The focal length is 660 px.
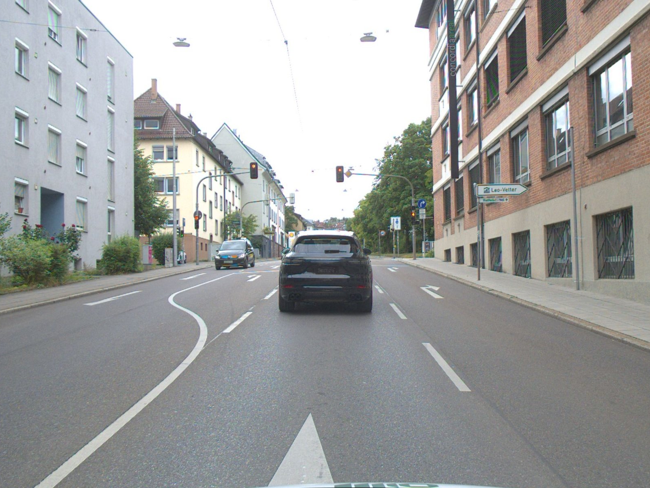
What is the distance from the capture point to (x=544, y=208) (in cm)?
2064

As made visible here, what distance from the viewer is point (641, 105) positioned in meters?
14.0

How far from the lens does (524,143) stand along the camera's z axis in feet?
83.1

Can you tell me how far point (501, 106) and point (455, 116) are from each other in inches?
298

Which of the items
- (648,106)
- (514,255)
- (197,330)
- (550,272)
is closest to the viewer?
(197,330)

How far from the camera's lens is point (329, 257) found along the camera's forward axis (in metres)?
12.9

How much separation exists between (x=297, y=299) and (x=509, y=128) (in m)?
14.7

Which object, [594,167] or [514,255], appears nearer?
[594,167]

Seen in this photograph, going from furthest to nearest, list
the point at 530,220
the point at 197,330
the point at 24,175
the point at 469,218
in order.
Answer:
the point at 469,218 → the point at 24,175 → the point at 530,220 → the point at 197,330

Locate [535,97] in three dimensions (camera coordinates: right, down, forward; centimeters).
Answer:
(696, -461, 2145)

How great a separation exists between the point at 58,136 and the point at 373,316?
77.2 ft

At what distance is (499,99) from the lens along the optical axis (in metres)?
26.1

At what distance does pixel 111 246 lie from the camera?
31694mm

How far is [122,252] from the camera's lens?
105 ft

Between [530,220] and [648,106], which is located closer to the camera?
[648,106]

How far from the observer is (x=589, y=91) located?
16.9m

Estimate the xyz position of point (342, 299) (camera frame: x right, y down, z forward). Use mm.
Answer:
(345, 1041, 13030)

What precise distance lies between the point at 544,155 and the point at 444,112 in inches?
740

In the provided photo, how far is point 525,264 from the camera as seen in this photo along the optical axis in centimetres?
2395

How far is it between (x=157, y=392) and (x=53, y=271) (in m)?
19.7

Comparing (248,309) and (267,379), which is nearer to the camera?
(267,379)

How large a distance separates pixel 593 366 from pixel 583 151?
10.7 meters

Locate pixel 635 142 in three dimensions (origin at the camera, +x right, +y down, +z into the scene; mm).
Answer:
(6923, -2146, 14315)
